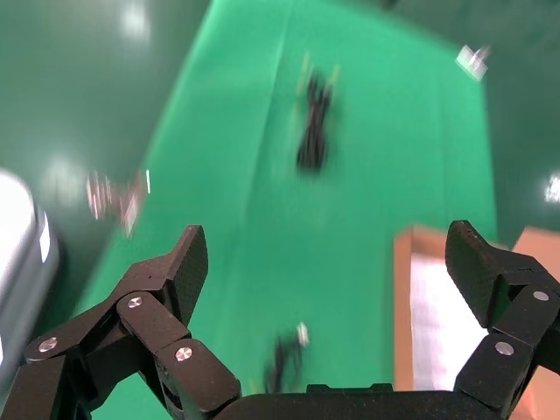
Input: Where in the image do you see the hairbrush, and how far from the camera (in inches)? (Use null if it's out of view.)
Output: null
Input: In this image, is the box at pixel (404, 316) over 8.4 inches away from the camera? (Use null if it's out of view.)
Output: Yes.
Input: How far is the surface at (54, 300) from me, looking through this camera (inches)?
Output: About 16.7 inches.
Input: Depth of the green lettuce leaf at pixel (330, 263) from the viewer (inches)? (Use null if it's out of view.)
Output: null
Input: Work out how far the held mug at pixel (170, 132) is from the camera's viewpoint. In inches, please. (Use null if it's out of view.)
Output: null
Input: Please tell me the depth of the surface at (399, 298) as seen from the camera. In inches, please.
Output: About 21.3 inches.
